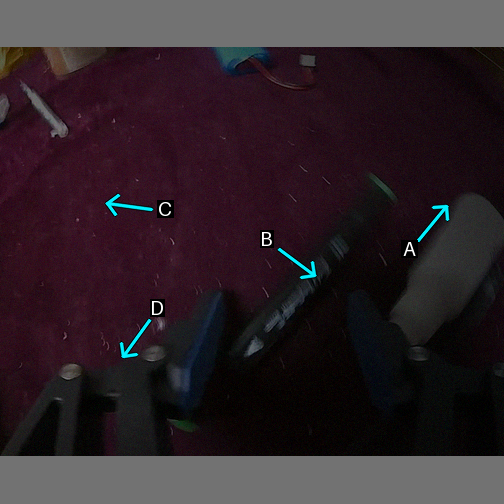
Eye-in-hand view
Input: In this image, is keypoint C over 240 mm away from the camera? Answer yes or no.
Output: no
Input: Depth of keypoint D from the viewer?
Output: approx. 123 mm
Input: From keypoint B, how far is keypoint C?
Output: approx. 118 mm
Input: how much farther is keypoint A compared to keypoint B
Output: approx. 26 mm
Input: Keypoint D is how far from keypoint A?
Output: approx. 193 mm
